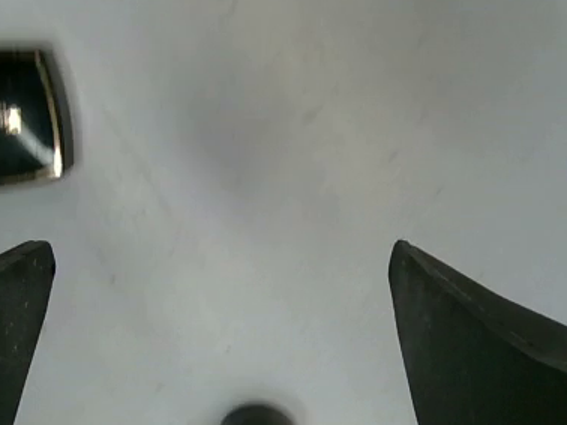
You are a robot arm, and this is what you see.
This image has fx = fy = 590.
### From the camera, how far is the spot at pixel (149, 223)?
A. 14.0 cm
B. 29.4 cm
B

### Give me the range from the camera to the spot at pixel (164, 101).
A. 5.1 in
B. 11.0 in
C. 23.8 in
B

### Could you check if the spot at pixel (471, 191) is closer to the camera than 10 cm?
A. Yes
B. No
B

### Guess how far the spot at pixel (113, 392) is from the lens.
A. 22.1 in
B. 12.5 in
B

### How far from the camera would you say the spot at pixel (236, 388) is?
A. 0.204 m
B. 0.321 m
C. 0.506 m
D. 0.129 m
B

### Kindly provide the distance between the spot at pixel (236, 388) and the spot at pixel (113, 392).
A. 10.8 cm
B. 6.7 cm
B

